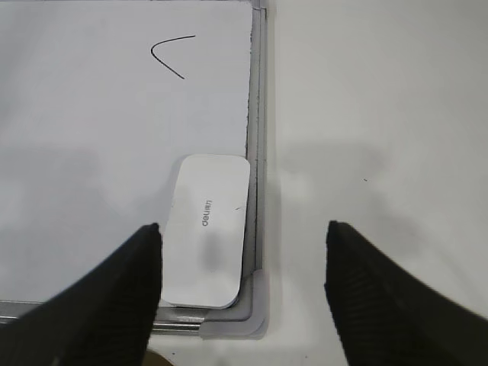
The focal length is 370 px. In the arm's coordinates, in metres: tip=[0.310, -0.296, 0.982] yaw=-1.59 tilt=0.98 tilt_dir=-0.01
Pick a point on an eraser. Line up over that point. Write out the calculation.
Eraser: pixel (207, 229)
Spot straight below the gripper: (240, 333)
Offset right in the image ≈ -0.024 m
Offset up in the image ≈ 0.071 m
Image right, in the arm's axes = (cos(yaw), sin(yaw)) = (cos(-1.59), sin(-1.59)) = (-0.019, -1.000)
Image up, in the arm's axes = (-sin(yaw), cos(yaw)) = (1.000, -0.019)
Move = offset right × image right + offset up × image up = -0.024 × (-0.019, -1.000) + 0.071 × (1.000, -0.019) = (0.071, 0.023) m
Goal = tip + move = (0.310, -0.296) + (0.071, 0.023) = (0.381, -0.273) m
Length of the move = √(0.071² + 0.023²) = 0.075 m
Lined up before moving (within 0.02 m)? 0.075 ≥ 0.02, so no
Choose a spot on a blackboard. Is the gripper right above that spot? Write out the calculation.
Blackboard: pixel (92, 152)
Spot straight below the gripper: (240, 333)
Offset right in the image ≈ -0.145 m
Offset up in the image ≈ 0.172 m
Image right, in the arm's axes = (cos(yaw), sin(yaw)) = (cos(-1.59), sin(-1.59)) = (-0.019, -1.000)
Image up, in the arm's axes = (-sin(yaw), cos(yaw)) = (1.000, -0.019)
Move = offset right × image right + offset up × image up = -0.145 × (-0.019, -1.000) + 0.172 × (1.000, -0.019) = (0.175, 0.142) m
Goal = tip + move = (0.310, -0.296) + (0.175, 0.142) = (0.485, -0.154) m
Length of the move = √(0.175² + 0.142²) = 0.225 m
Lined up (within 0.02 m)? 0.225 ≥ 0.02, so no
